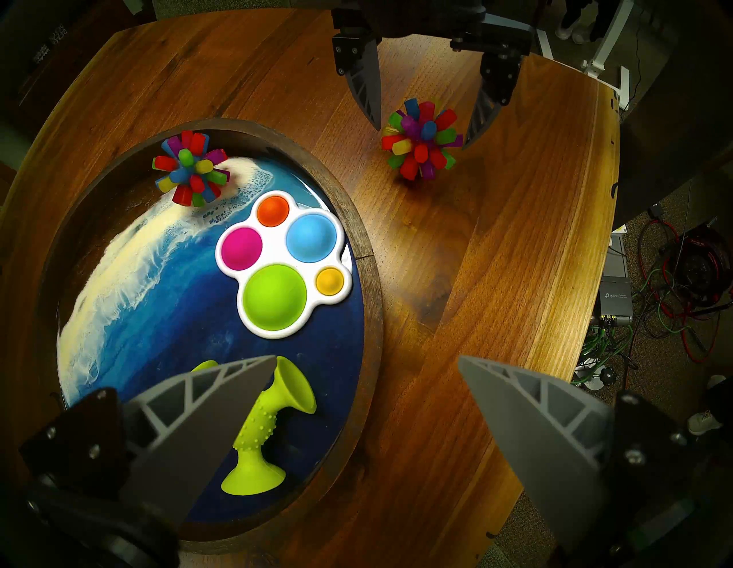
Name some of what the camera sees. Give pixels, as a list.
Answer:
- floor [656,366]

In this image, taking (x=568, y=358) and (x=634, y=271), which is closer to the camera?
(x=568, y=358)

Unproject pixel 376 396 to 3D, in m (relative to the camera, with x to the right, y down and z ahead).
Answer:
(0.010, 0.099, 0.241)

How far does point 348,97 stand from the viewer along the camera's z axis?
1.031ft

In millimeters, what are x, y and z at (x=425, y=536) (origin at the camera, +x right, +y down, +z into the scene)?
(52, 220, 210)

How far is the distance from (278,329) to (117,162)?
289 mm

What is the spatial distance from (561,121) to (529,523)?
1.221m

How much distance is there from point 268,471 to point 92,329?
267 mm

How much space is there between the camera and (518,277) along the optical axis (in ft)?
0.825

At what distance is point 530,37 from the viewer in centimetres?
13.6

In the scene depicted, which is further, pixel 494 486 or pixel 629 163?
pixel 629 163

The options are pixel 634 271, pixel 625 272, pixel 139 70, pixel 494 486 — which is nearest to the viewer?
pixel 494 486

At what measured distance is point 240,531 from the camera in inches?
7.32

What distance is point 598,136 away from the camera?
0.906 feet

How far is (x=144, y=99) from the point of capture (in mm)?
360

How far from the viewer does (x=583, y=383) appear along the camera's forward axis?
80.1cm

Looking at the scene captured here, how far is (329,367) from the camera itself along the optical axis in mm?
237

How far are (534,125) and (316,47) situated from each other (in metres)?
0.306
